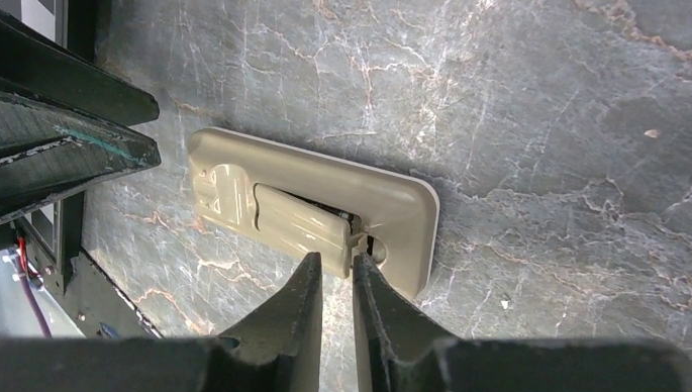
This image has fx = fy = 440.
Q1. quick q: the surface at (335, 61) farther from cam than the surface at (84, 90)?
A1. No

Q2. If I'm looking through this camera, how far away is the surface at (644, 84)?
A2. It's about 0.120 metres away.

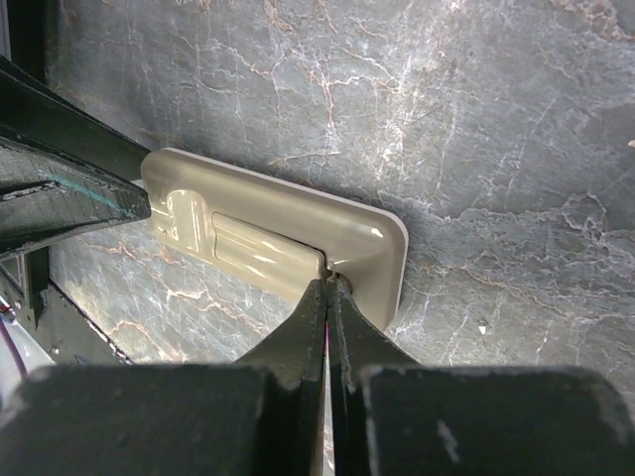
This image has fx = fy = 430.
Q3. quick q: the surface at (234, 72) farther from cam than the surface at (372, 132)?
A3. Yes

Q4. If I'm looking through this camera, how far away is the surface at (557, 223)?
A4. It's about 0.123 metres away.

